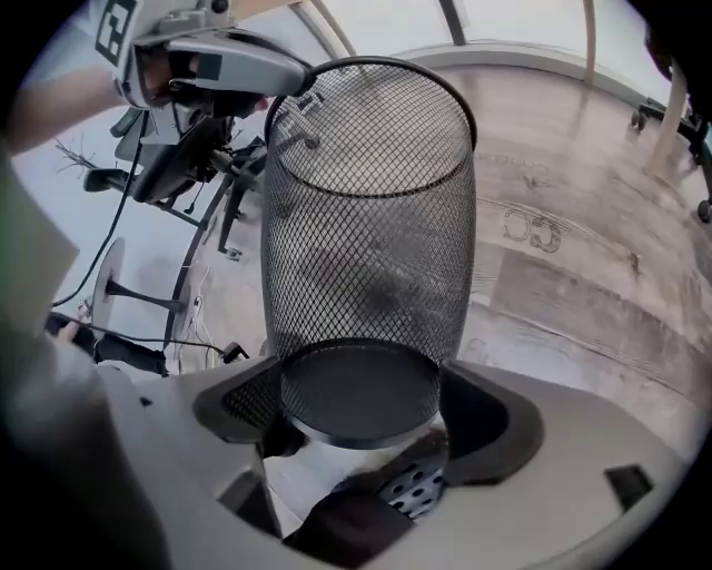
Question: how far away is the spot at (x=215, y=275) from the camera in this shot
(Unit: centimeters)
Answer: Looks like 78.2 cm.

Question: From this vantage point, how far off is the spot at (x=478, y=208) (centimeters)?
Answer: Somewhere near 25.4 cm.

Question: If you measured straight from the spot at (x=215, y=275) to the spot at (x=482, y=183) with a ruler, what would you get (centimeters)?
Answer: Straight line: 119.0 cm.

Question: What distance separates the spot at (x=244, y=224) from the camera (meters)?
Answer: 0.755 m or so.

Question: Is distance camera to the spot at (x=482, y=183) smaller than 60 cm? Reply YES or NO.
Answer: YES.

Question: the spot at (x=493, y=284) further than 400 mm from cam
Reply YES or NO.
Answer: NO.

